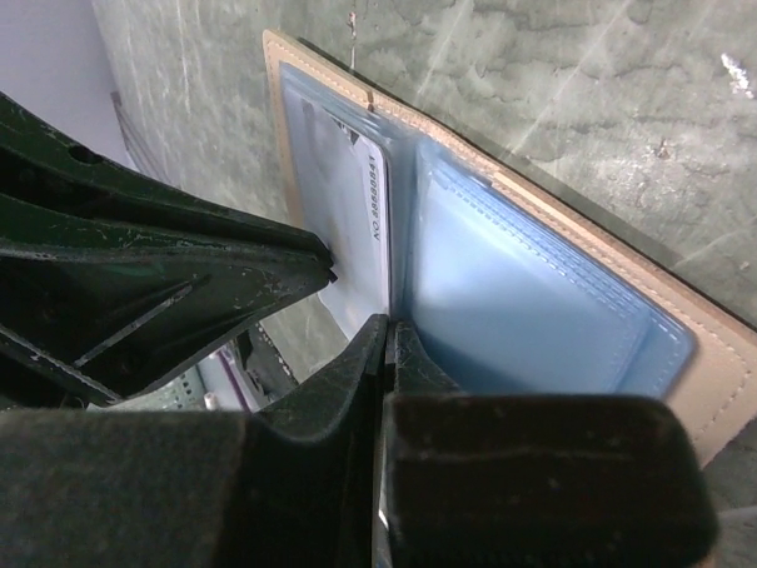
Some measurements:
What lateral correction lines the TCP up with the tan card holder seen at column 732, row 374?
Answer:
Right 5.1 cm
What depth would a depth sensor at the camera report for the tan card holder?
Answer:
Around 7.1 cm
